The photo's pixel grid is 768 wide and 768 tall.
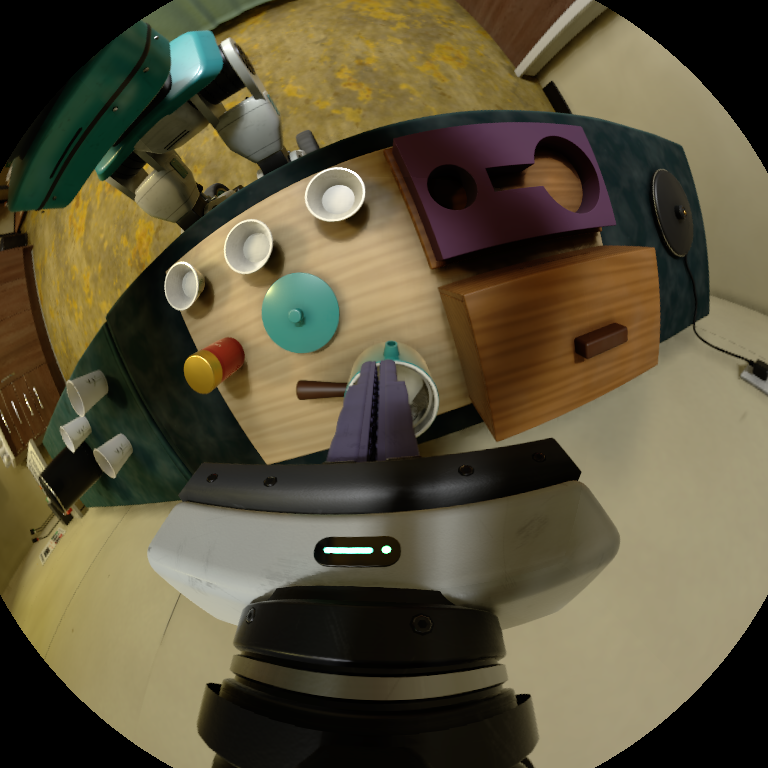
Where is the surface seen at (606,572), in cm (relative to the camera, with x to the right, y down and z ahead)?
(20.3, 17.2, 13.4)

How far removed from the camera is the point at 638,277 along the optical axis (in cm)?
16.1

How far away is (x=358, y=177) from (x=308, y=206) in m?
0.054

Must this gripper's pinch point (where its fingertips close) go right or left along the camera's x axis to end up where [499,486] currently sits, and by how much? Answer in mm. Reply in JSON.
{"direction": "right", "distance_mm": 34}

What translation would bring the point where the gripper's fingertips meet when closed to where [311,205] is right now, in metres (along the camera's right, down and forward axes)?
(-0.066, -0.162, -0.004)

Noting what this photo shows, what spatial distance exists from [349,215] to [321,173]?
5.4 cm

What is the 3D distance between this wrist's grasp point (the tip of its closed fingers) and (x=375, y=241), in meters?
0.145

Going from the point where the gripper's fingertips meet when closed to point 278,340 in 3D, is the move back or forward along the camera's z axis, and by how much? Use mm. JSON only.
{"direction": "forward", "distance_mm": 70}

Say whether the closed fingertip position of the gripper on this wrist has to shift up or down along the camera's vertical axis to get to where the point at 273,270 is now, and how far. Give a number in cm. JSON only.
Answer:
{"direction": "up", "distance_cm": 11.7}

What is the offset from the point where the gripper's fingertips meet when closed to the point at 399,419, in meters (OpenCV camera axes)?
(0.010, 0.024, -0.088)

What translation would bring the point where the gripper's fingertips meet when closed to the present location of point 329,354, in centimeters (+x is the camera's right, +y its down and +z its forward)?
(-5.9, -2.6, 8.7)

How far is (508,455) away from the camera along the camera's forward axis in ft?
0.238

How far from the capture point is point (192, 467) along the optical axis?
38.5 centimetres

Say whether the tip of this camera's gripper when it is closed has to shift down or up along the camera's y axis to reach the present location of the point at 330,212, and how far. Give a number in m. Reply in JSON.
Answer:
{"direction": "up", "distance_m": 0.165}

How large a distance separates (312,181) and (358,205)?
5.3 centimetres

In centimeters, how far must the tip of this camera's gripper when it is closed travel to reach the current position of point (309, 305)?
11.9

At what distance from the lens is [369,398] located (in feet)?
0.473

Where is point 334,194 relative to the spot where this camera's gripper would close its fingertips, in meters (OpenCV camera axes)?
(-0.046, -0.183, 0.007)

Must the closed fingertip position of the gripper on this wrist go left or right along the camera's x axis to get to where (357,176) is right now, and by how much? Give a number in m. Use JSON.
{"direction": "left", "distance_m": 0.021}

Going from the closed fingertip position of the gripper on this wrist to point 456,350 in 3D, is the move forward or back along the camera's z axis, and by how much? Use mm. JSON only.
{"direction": "forward", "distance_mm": 86}
